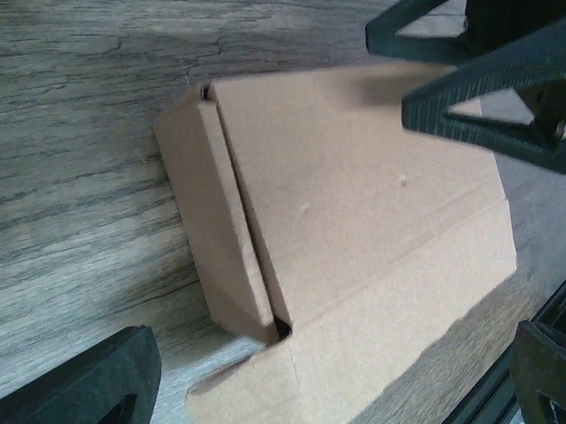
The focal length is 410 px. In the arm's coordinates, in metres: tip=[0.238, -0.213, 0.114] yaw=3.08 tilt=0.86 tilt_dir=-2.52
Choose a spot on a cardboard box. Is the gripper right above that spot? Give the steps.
Cardboard box: at (343, 227)
Spot straight below the gripper: (167, 294)
Offset right in the image ≈ 0.048 m
Offset up in the image ≈ 0.027 m
Image right, in the arm's axes = (cos(yaw), sin(yaw)) = (cos(3.08), sin(3.08)) = (-0.998, 0.062)
Image up, in the arm's axes = (-sin(yaw), cos(yaw)) = (-0.062, -0.998)
Move = offset right * image right + offset up * image up = 0.048 * (-0.998, 0.062) + 0.027 * (-0.062, -0.998) = (-0.050, -0.024) m
Target = tip + move = (0.238, -0.213) + (-0.050, -0.024) = (0.188, -0.237) m
Length of the move = sqrt((-0.050)^2 + (-0.024)^2) = 0.055 m
Lined up (within 0.02 m)? 0.055 >= 0.02, so no
